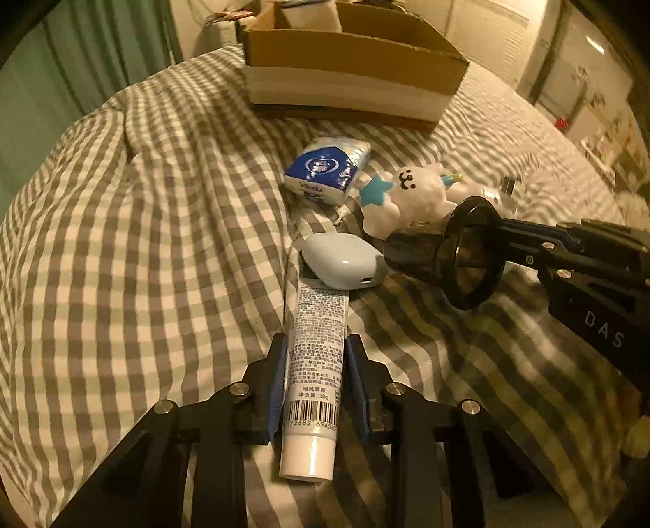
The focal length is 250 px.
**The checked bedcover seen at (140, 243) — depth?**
13.9 cm.

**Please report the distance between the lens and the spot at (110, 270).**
11.3 cm.

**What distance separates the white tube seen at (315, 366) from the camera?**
9.8 cm.

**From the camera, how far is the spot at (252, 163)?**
20.1 cm.

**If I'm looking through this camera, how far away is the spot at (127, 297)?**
11.8 cm.

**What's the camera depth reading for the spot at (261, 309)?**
14.3 cm.

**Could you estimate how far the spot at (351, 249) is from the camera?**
14.1 cm.

